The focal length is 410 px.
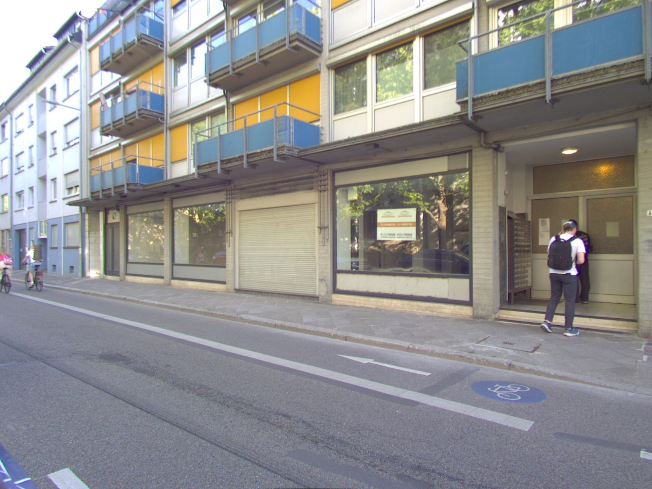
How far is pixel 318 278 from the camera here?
10.7 metres

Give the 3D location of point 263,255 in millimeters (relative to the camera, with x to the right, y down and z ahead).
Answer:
(-1900, 327, 12200)

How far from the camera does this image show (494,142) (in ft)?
25.6

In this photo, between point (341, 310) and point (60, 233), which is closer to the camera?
point (341, 310)

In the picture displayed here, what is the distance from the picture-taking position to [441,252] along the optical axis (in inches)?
771

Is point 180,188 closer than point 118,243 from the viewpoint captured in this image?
Yes

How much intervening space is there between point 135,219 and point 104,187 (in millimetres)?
2643

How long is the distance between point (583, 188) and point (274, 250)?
777 cm

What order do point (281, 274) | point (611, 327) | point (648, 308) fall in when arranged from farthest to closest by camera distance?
point (281, 274) → point (648, 308) → point (611, 327)

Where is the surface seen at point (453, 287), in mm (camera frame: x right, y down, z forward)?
(2615, 852, 8460)

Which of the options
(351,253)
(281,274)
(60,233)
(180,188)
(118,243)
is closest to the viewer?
(351,253)

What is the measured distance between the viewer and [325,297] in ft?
34.4

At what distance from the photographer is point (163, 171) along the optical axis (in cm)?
1563

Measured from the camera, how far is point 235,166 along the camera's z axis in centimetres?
1078

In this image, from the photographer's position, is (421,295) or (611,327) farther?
(421,295)

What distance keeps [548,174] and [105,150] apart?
728 inches

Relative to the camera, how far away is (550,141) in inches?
305

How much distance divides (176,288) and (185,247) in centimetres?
178

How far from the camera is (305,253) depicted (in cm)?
1114

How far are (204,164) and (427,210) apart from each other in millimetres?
7860

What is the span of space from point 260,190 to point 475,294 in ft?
22.7

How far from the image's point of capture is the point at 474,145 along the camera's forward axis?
811 centimetres

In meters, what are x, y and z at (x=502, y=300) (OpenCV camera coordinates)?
(3.43, 1.06, 8.04)
